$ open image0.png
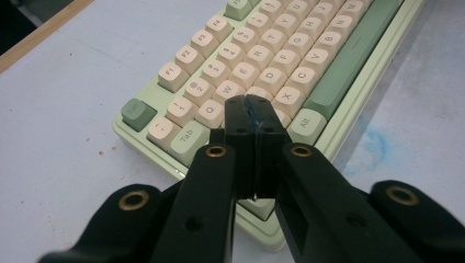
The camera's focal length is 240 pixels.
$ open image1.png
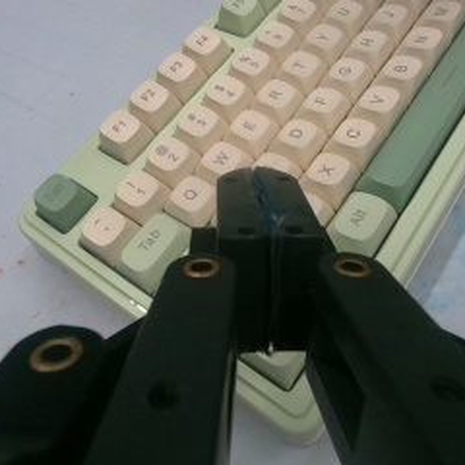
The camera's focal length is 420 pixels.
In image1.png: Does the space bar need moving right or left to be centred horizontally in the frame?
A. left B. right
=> A
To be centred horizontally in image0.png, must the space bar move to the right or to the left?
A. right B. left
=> B
